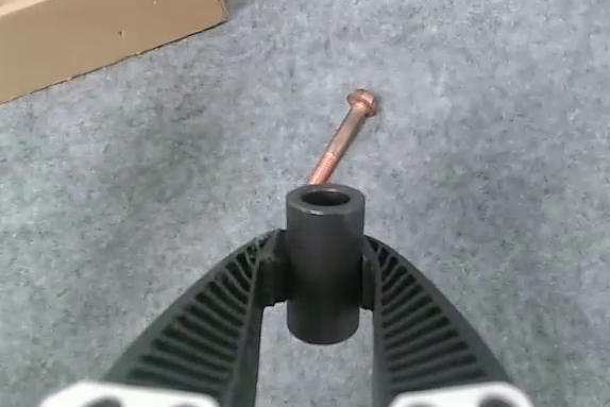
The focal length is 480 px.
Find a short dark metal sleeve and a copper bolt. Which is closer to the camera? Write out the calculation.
Short dark metal sleeve: at (324, 213), depth: about 11.4 cm
Copper bolt: at (362, 101), depth: about 29.2 cm
Compare the depths: 11.4 < 29.2
Closer: short dark metal sleeve
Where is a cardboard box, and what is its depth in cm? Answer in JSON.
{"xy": [67, 24], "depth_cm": 29.4}
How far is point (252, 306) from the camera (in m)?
0.101
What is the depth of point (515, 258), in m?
0.265
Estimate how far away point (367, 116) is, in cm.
30.3
